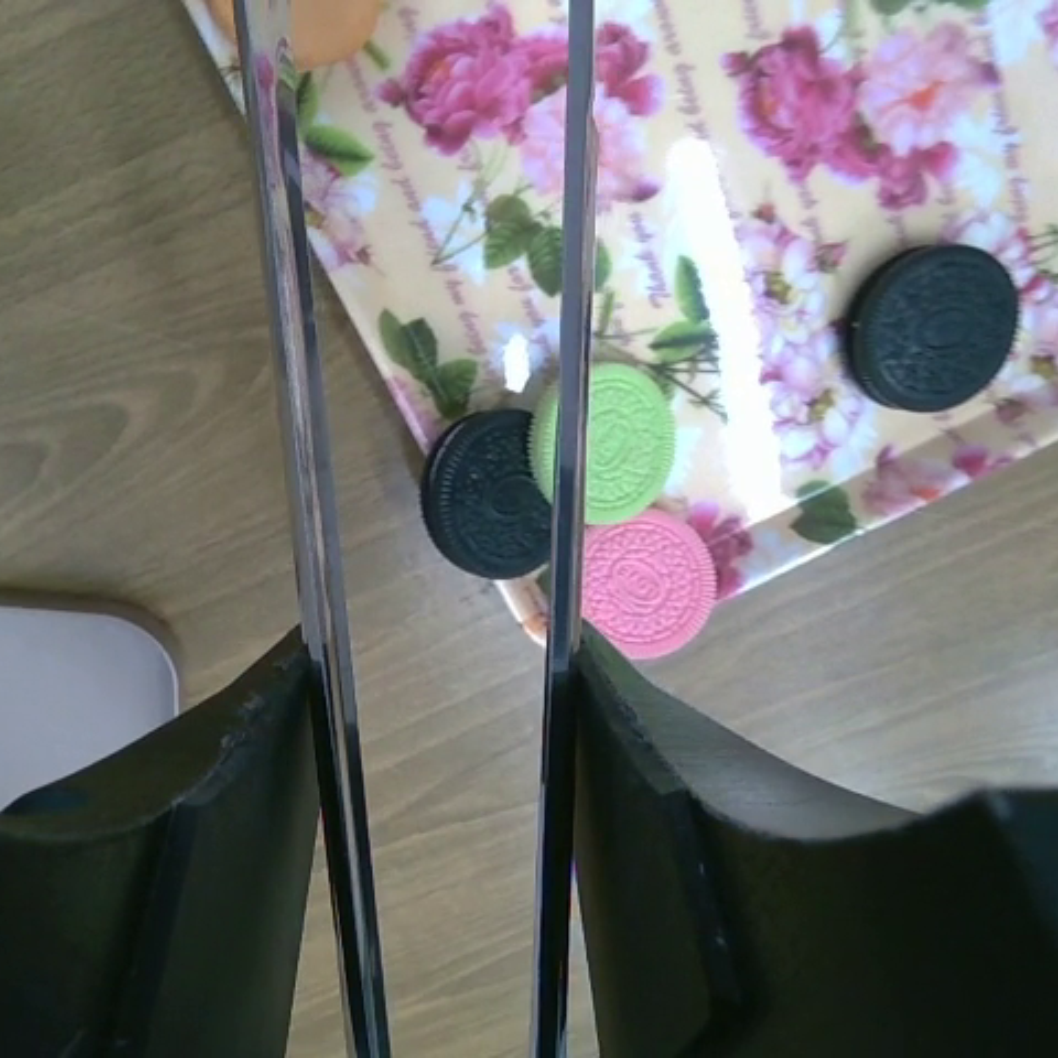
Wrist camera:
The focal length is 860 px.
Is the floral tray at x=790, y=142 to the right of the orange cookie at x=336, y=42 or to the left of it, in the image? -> right
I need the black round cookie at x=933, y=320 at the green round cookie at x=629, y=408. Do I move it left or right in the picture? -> left
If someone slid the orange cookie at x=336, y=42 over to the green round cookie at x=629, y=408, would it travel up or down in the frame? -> down
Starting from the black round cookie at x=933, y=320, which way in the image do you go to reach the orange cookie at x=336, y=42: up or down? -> up
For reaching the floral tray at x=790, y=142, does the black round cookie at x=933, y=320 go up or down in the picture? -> up
